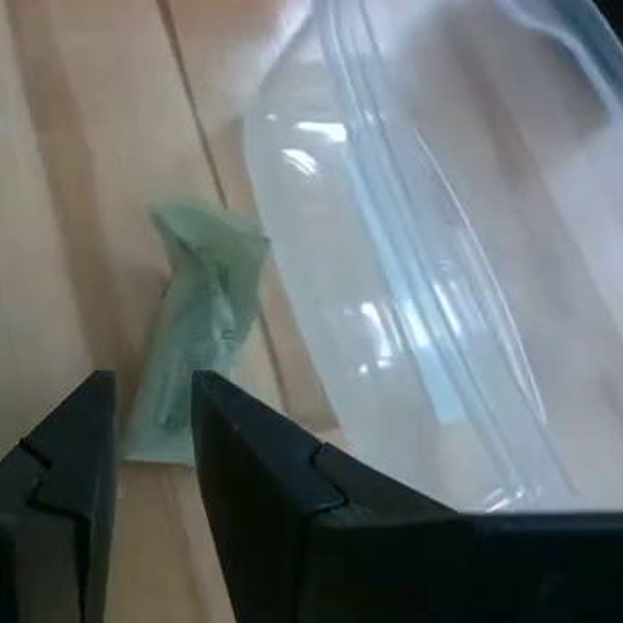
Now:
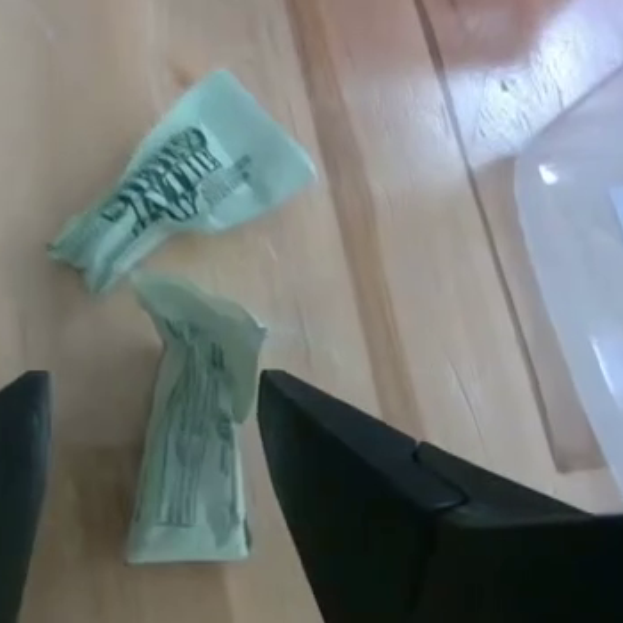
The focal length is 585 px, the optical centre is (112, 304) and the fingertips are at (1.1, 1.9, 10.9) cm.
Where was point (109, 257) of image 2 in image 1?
out of view
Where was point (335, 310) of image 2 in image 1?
[44, 284]
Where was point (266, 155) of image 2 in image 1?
out of view
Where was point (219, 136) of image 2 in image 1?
out of view
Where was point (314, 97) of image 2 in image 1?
[20, 41]
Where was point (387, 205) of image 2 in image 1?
[107, 163]
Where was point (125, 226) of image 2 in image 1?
out of view
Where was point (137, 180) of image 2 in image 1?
out of view
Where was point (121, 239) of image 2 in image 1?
out of view
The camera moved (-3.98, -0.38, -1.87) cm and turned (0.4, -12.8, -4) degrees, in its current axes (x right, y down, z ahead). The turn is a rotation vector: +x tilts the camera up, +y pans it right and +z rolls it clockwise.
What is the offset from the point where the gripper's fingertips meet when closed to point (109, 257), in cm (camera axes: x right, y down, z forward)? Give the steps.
In image 1: out of view, so can't triangulate
Depth ≈ 12.1 cm
Right of the camera = (x − centre x) × depth / focal length = (109 − 112) × 12.1 / 585 = -0.1 cm
Down from the camera = (y − centre y) × depth / focal length = (257 − 304) × 12.1 / 585 = -1.0 cm
Offset = (right, down, depth) − fingertips = (-0.1, -1.0, 12.1) − (1.1, 1.9, 10.9) = (-1.2, -2.9, 1.2) cm
Between the fingers? no
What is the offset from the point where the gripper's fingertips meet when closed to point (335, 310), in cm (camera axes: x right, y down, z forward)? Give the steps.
In image 1: (44, 284)
Lens distortion: small
Without the rotation = (44, 284) rotated by (-0.4, 12.8, 4) degrees = (177, 288)
Shift in x = 177 − 335 = -158 px
Pixels from centre = 177 − 112 = 65 px
Depth = (focal length × move right − pixels from centre × move ahead) / shift = (585 × (-3.98) − 65 × (-1.87)) / (-158) = (-2328.3 − (-121.55)) / (-158) = -2206.75 / (-158) = 14.0 cm
Right of the camera = (x − centre x) × depth / focal length = (335 − 112) × 14.0 / 585 = 5.3 cm
Down from the camera = (y − centre y) × depth / focal length = (310 − 304) × 14.0 / 585 = 0.1 cm
Offset = (right, down, depth) − fingertips = (5.3, 0.1, 14.0) − (1.1, 1.9, 10.9) = (4.2, -1.8, 3.1) cm
Between the fingers? no
